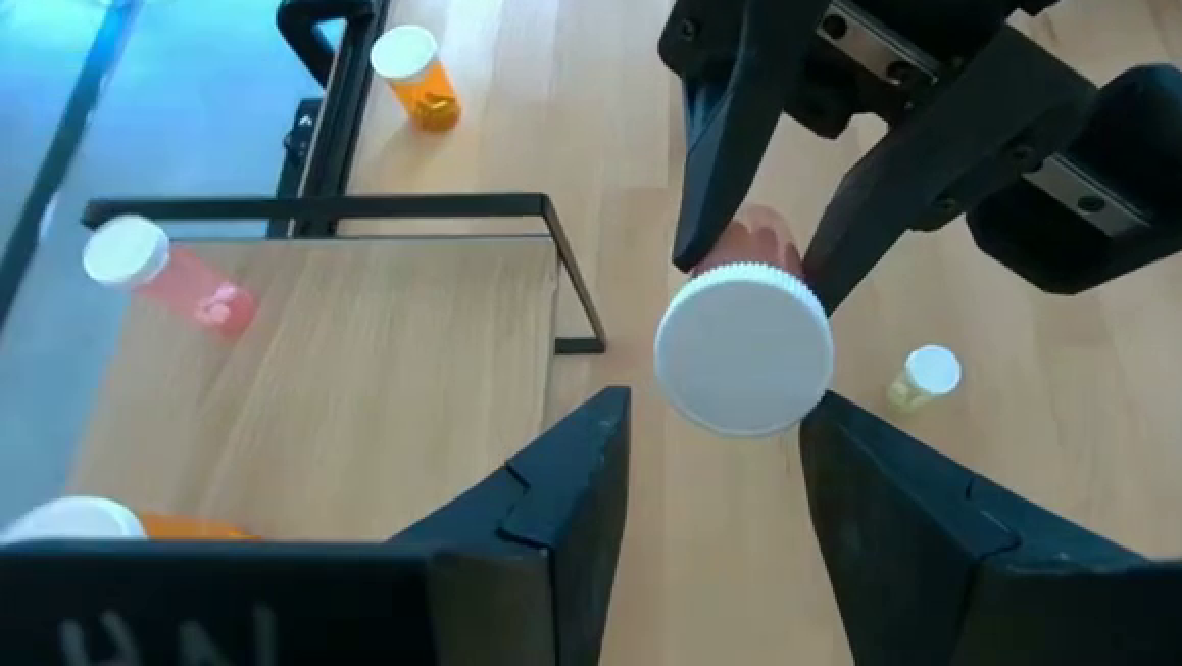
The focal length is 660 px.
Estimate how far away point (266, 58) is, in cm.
156.4
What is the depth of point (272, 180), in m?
1.420
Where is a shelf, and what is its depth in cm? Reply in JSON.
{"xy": [350, 372], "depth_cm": 28.5}
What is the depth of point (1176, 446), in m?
0.393
